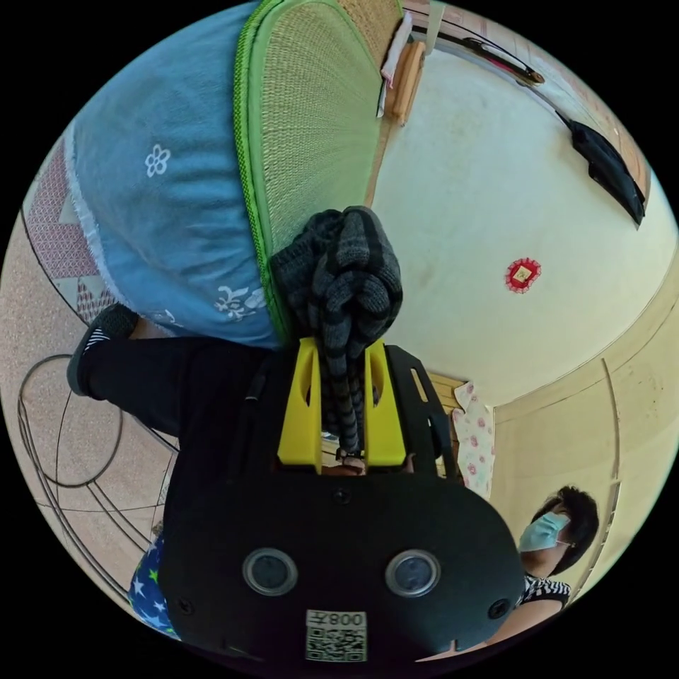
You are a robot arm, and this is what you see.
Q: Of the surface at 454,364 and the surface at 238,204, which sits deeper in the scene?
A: the surface at 454,364
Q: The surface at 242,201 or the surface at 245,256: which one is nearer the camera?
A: the surface at 242,201
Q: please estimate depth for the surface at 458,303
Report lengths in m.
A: 1.30 m
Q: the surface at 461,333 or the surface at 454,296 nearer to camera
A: the surface at 454,296
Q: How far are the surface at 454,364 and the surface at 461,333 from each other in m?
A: 0.53 m
